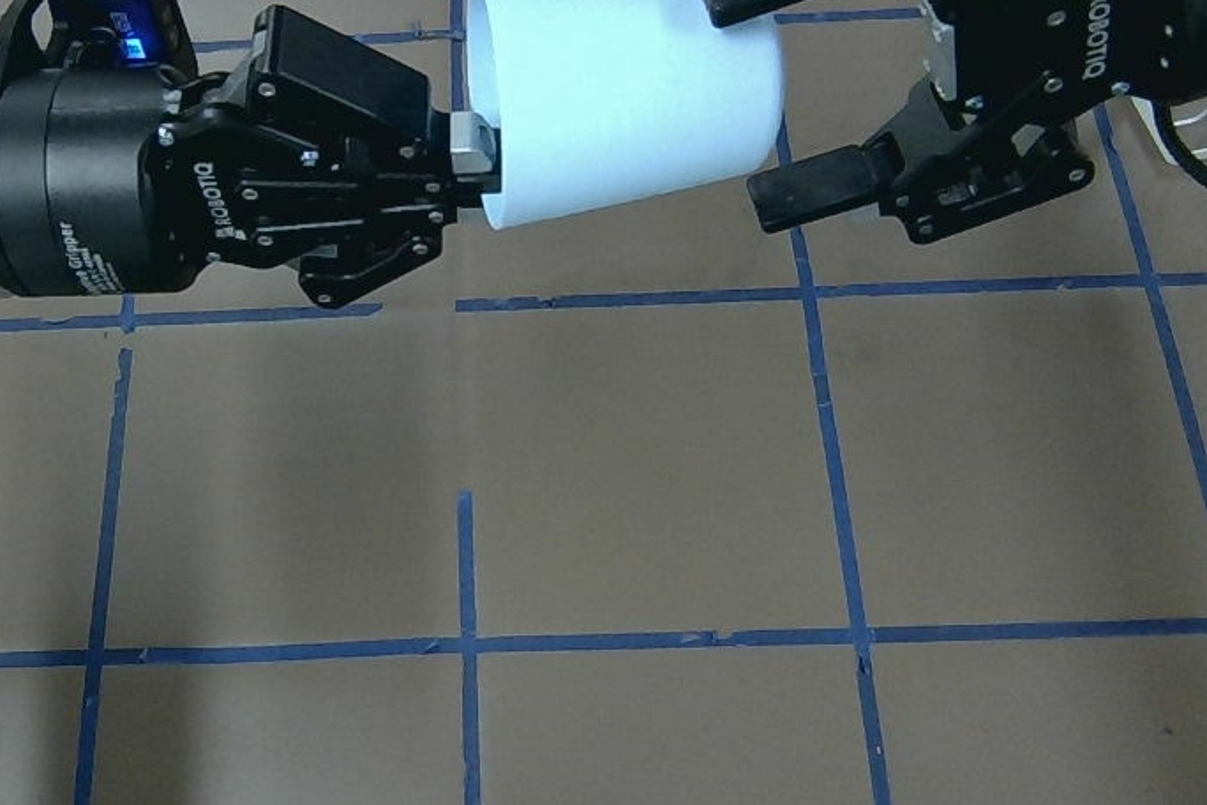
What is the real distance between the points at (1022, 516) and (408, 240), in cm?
56.8
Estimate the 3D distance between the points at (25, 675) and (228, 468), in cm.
18.4
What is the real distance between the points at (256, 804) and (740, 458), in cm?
38.1
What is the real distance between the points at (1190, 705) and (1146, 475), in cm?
14.4
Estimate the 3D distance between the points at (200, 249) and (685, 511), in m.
0.48
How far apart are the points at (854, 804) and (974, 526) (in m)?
0.19
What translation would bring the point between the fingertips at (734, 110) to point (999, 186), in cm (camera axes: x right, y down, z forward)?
9.1, 2.1, 2.1
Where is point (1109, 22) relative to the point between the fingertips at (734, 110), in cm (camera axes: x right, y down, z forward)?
9.8, -2.0, -2.9
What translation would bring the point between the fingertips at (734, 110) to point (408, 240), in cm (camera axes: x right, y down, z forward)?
-10.1, 3.7, 4.0
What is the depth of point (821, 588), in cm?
79.2
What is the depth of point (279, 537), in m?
0.82
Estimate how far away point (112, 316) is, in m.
0.90
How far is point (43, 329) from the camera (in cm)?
89.9
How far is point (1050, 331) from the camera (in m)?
0.85
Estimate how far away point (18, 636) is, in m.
0.80
